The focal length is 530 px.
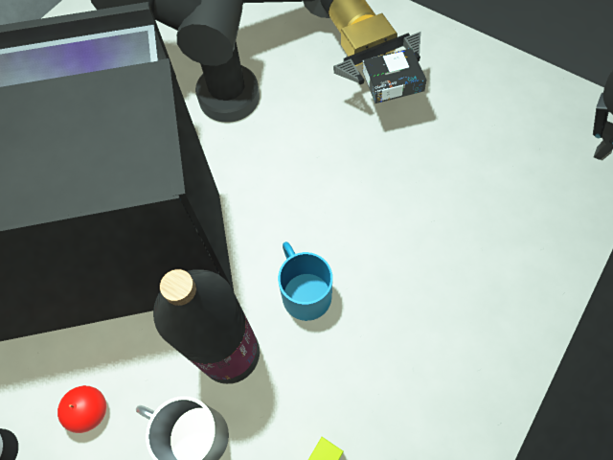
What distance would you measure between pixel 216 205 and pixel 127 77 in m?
0.264

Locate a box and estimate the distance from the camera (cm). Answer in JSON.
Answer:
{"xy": [394, 76], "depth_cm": 82.7}

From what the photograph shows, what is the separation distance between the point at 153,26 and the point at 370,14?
1.224 ft

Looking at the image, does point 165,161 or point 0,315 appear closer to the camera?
point 165,161

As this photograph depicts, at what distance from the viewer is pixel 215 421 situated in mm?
653

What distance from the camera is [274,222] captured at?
860mm

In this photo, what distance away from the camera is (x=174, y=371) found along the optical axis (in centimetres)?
76.6

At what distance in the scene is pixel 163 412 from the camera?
66.1 centimetres

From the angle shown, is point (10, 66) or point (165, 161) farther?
point (10, 66)

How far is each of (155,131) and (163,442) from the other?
1.313ft

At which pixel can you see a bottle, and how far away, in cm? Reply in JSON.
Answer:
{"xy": [206, 324], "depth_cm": 53.0}

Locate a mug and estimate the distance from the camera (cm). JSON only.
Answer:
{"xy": [185, 430], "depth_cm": 72.8}

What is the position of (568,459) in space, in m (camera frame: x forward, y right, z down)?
(0.546, 0.273, 0.239)

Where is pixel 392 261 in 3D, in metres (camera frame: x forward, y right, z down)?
(0.827, 0.135, 0.049)

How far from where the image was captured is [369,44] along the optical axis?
0.855m

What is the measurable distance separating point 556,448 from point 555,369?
0.183 meters

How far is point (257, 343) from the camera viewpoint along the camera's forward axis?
74.5cm

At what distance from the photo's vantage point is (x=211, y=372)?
0.668 m

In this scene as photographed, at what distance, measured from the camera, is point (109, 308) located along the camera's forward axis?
75.7 cm
